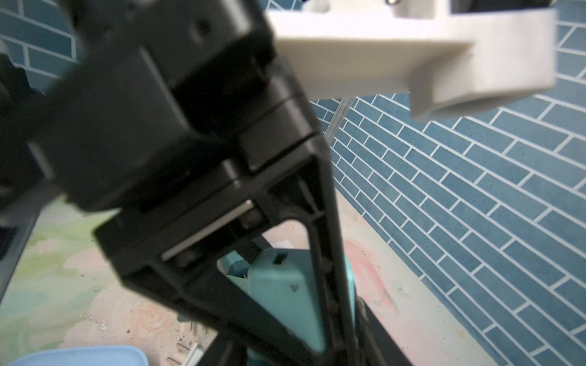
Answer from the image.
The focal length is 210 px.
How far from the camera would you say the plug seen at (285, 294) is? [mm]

The plug seen at (285, 294) sits about 72 mm away.

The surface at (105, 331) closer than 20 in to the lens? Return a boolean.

true

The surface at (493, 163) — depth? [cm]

Roughly 49.4 cm.

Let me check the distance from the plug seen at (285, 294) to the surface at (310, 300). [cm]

Somewhere around 0.9 cm.

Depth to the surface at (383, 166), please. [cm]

70.7 cm.

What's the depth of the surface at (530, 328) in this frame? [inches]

Its depth is about 17.0 in.

